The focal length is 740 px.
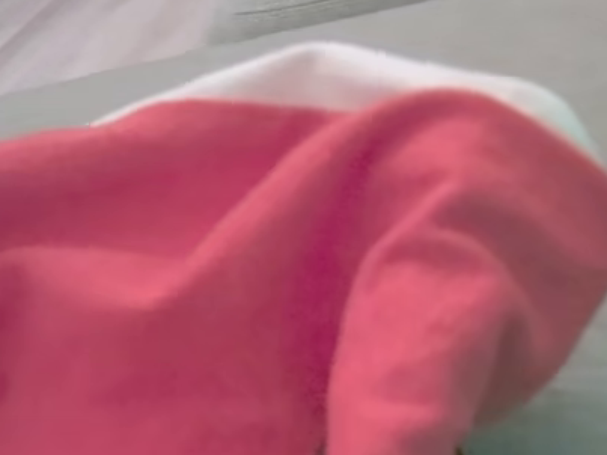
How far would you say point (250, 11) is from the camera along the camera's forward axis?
1.760ft

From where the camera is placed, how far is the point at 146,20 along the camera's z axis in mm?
1781

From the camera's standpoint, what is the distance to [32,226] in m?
0.11

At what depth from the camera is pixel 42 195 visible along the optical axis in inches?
4.39

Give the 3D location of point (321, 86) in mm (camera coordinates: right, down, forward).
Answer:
(3, -19, 109)

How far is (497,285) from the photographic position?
3.30 inches

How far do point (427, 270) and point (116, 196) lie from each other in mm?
49

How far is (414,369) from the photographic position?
7.8 centimetres

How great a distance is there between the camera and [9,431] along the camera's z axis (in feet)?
0.34

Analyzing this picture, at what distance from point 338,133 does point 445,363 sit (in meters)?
0.03

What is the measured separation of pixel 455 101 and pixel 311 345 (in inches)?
1.40

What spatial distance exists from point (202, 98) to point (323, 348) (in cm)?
3.8

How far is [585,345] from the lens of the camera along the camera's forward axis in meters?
0.14

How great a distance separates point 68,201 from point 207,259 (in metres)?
0.03

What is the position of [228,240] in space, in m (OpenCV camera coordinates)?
(-0.009, 0.002, 0.096)

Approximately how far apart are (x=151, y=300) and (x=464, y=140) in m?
0.04

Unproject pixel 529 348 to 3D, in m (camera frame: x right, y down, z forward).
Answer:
(0.029, 0.015, 0.092)

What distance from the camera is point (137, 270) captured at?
10.6cm
